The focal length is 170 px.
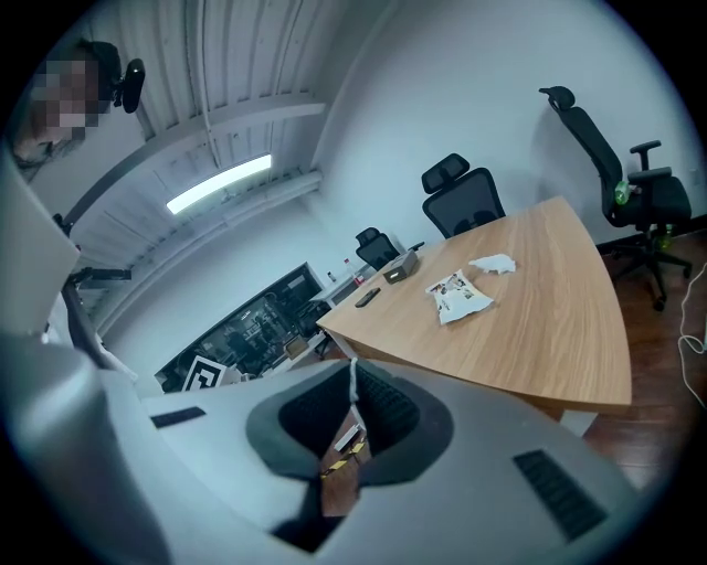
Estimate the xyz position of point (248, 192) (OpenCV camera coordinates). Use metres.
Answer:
(-1.911, -1.619, 2.542)

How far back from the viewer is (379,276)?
1.153 m

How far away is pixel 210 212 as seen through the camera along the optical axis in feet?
7.075

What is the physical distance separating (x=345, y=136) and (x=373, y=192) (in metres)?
0.846

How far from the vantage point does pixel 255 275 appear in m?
2.669

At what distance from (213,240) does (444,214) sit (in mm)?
3379

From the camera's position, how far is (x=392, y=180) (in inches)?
68.60

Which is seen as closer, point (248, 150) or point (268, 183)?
point (248, 150)

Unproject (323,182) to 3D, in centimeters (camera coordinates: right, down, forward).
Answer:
(-52.7, -175.5, 269.1)

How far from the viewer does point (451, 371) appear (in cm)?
22.4

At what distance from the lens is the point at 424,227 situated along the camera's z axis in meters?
1.823

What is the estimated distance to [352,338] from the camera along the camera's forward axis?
0.560 metres

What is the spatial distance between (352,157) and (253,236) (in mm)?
2122

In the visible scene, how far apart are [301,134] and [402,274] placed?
9.008ft

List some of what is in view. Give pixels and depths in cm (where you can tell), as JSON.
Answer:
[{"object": "pack", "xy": [457, 297], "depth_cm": 32.8}, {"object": "loose wipe", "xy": [493, 264], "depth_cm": 34.7}, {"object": "thin white strip", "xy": [352, 385]}]

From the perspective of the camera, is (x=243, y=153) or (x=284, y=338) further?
(x=284, y=338)

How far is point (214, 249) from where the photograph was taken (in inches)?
94.13

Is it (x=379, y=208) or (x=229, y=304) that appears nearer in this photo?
(x=379, y=208)
